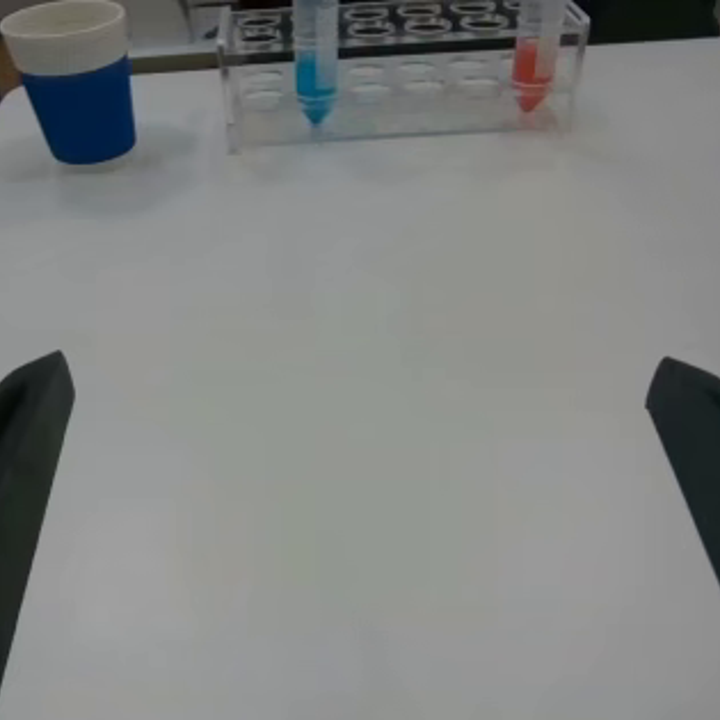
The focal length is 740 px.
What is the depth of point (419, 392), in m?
0.328
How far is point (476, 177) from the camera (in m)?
0.468
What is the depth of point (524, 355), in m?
0.341
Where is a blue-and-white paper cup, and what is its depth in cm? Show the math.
Pixel: (74, 58)
Endpoints: (23, 86), (128, 78)
Span in pixels = √((128 − 23)² + (86 − 78)²) = 105 px
Real span ≈ 6.5 cm
Depth = focal length × real span / span in pixels = 740 × 6.5 / 105 = 45.8 cm
